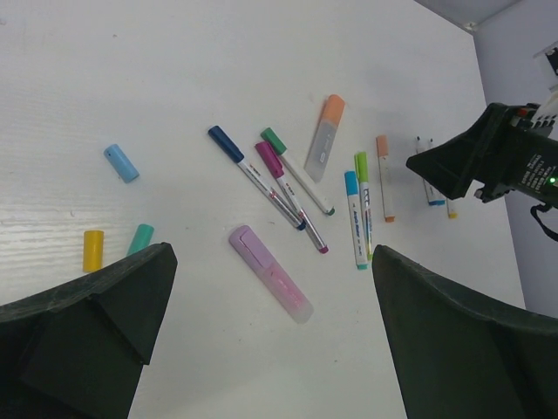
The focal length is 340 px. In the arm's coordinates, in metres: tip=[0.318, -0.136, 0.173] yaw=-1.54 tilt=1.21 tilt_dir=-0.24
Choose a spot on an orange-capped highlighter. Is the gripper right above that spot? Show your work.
Orange-capped highlighter: at (332, 113)
Going straight down, the gripper lands at: (161, 268)
Error right in the image ≈ 0.180 m
Error up in the image ≈ 0.193 m
Image right, in the arm's axes = (cos(yaw), sin(yaw)) = (cos(-1.54), sin(-1.54)) = (0.031, -1.000)
Image up, in the arm's axes = (-sin(yaw), cos(yaw)) = (1.000, 0.031)
Move = error right × image right + error up × image up = 0.180 × (0.031, -1.000) + 0.193 × (1.000, 0.031) = (0.199, -0.174) m
Goal = tip + move = (0.318, -0.136) + (0.199, -0.174) = (0.517, -0.310) m
Distance to move = √(0.199² + (-0.174)²) = 0.264 m
Lined up (within 0.02 m)? 0.264 ≥ 0.02, so no
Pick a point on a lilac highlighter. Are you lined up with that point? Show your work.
Lilac highlighter: at (242, 239)
Going straight down, the gripper lands at: (161, 268)
Error right in the image ≈ 0.067 m
Error up in the image ≈ 0.029 m
Image right, in the arm's axes = (cos(yaw), sin(yaw)) = (cos(-1.54), sin(-1.54)) = (0.031, -1.000)
Image up, in the arm's axes = (-sin(yaw), cos(yaw)) = (1.000, 0.031)
Move = error right × image right + error up × image up = 0.067 × (0.031, -1.000) + 0.029 × (1.000, 0.031) = (0.031, -0.066) m
Goal = tip + move = (0.318, -0.136) + (0.031, -0.066) = (0.349, -0.202) m
Distance to move = √(0.031² + (-0.066)²) = 0.073 m
Lined up (within 0.02 m)? 0.073 ≥ 0.02, so no
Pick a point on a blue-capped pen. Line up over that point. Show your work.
Blue-capped pen: at (215, 133)
Going straight down, the gripper lands at: (161, 268)
Error right in the image ≈ 0.036 m
Error up in the image ≈ 0.128 m
Image right, in the arm's axes = (cos(yaw), sin(yaw)) = (cos(-1.54), sin(-1.54)) = (0.031, -1.000)
Image up, in the arm's axes = (-sin(yaw), cos(yaw)) = (1.000, 0.031)
Move = error right × image right + error up × image up = 0.036 × (0.031, -1.000) + 0.128 × (1.000, 0.031) = (0.129, -0.032) m
Goal = tip + move = (0.318, -0.136) + (0.129, -0.032) = (0.447, -0.168) m
Distance to move = √(0.129² + (-0.032)²) = 0.133 m
Lined up before moving (within 0.02 m)? 0.133 ≥ 0.02, so no
